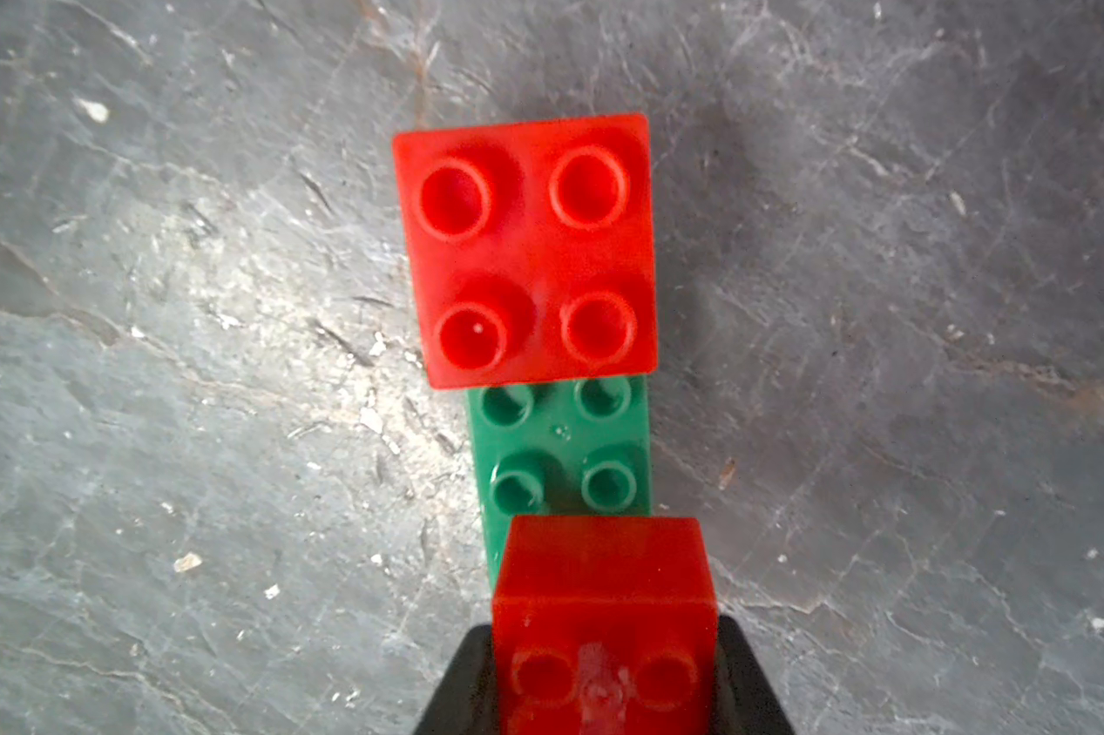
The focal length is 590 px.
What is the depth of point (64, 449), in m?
0.12
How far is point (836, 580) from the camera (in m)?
0.14
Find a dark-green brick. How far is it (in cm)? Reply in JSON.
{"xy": [560, 450], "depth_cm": 10.0}
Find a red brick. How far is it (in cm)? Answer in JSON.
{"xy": [599, 573], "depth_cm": 8.7}
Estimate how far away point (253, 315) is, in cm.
11.6
